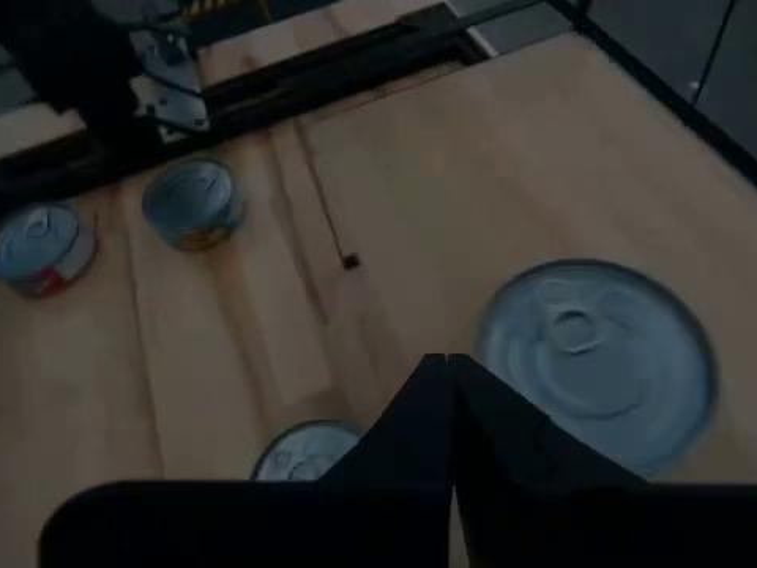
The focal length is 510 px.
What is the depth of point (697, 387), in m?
0.182
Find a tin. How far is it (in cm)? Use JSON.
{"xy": [193, 204], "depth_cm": 45.4}
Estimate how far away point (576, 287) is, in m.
0.203
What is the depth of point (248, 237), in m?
0.466
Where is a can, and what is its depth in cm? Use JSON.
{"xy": [592, 340], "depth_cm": 19.1}
